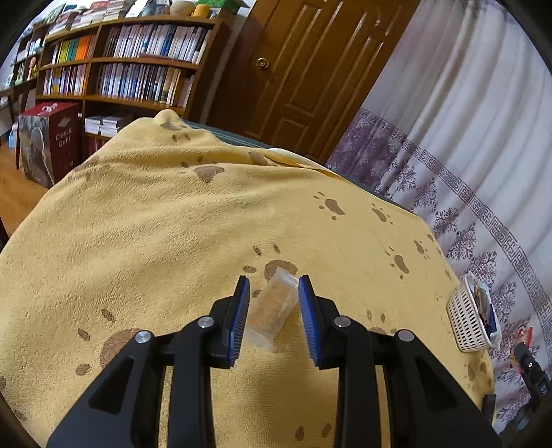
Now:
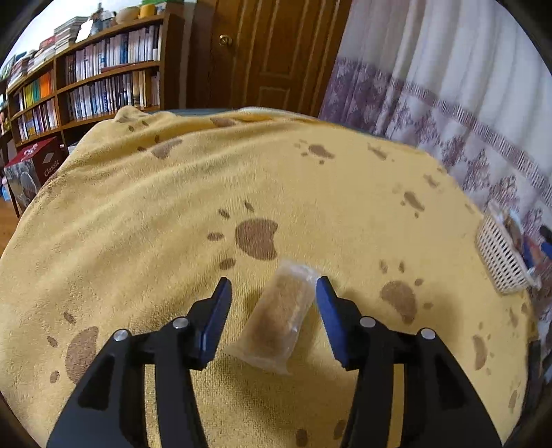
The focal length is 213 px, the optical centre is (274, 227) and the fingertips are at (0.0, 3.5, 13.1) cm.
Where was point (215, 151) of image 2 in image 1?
[251, 188]
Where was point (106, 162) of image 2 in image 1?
[150, 167]
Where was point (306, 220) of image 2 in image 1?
[315, 266]
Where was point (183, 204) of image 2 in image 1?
[224, 233]
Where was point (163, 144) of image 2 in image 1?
[205, 167]
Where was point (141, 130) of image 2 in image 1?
[185, 144]
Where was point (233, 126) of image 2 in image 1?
[266, 165]
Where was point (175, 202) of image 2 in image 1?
[218, 229]
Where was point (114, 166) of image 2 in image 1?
[158, 174]
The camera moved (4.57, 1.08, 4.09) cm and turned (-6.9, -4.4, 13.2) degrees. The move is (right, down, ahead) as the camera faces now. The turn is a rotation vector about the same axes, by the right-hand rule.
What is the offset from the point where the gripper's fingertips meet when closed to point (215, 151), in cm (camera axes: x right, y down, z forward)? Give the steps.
In image 1: (251, 188)
Lens distortion: too large to triangulate
Depth ~ 23.7 cm
Right of the camera ~ -7.0 cm
Down from the camera ~ -9.1 cm
Offset = (right, down, depth) - fingertips = (-7.0, -9.1, 23.7) - (0.0, 3.5, 13.1) = (-7.0, -12.6, 10.6) cm
Between the fingers? no
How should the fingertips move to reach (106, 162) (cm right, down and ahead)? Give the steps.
In image 1: (150, 167)
Lens distortion: too large to triangulate
Depth ~ 18.1 cm
Right of the camera ~ -19.4 cm
Down from the camera ~ -7.5 cm
Offset = (right, down, depth) - fingertips = (-19.4, -7.5, 18.1) - (0.0, 3.5, 13.1) = (-19.4, -11.0, 5.0) cm
Between the fingers? no
